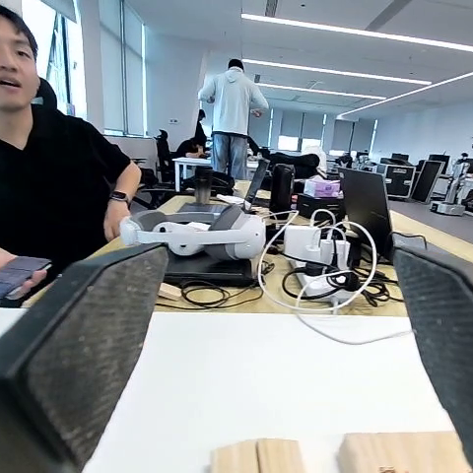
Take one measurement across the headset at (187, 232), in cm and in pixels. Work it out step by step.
True size ≈ 27.9 cm
Endpoints: (120, 232), (265, 232)
Apparent size = 265 − 120 = 145 px
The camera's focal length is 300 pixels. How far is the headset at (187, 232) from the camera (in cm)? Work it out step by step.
Depth = focal length × true size / apparent size = 300 × 27.9 / 145 = 57.7 cm
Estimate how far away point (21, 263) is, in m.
0.553
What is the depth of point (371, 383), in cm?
36.0
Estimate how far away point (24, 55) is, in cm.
67.6
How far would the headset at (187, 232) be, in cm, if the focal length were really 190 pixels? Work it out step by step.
Depth = focal length × true size / apparent size = 190 × 27.9 / 145 = 36.6 cm
